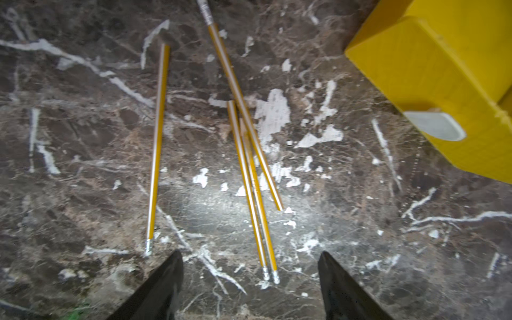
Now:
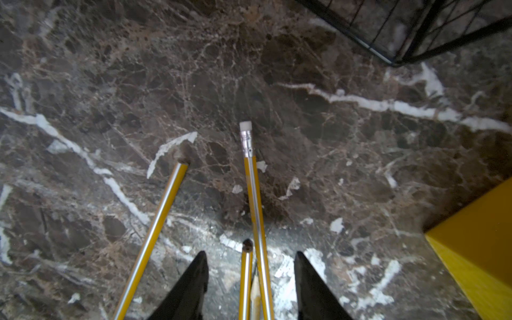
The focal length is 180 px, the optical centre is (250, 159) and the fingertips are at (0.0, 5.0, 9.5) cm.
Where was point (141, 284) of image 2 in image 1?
[162, 157]
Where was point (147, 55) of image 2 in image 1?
out of view
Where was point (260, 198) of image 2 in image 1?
[228, 59]
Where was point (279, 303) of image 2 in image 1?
[263, 138]
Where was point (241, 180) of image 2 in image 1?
[212, 50]
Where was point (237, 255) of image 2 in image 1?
[224, 110]
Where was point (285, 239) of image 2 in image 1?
[254, 87]
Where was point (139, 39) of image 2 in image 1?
out of view
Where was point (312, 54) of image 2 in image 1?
out of view
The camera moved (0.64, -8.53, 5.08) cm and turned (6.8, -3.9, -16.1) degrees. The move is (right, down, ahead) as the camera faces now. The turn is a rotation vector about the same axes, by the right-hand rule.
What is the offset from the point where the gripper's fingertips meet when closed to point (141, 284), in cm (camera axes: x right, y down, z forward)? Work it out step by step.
Match in image 1: (162, 157)
Lens distortion: small
Without the rotation = (162, 157) rotated by (-6.8, 3.9, 16.1) degrees = (178, 156)
Shift in y = 156 - 284 = -128 px
Pixels from centre = 156 - 159 = -3 px
Depth = (focal length × move down - pixels from centre × move ahead) / shift = (180 × (-8.53) - (-3) × 5.08) / (-128) = (-1535.4 - (-15.24)) / (-128) = -1520.16 / (-128) = 11.9 cm
Right of the camera ≈ -7.2 cm
Down from the camera ≈ 7.8 cm
Offset = (right, down, depth) - fingertips = (-7.2, 7.8, 11.9) - (0.0, 5.0, 9.5) = (-7.2, 2.8, 2.4) cm
Would the fingertips close on that exact spot? no
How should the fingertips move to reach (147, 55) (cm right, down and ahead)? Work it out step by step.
Match in image 1: out of view, so can't triangulate
Depth by eye ≈ 10.5 cm
Right of the camera ≈ -6.0 cm
Down from the camera ≈ -5.7 cm
Offset = (right, down, depth) - fingertips = (-6.0, -5.7, 10.5) - (0.0, 5.0, 9.5) = (-6.0, -10.7, 1.0) cm
Would the fingertips close on that exact spot? no
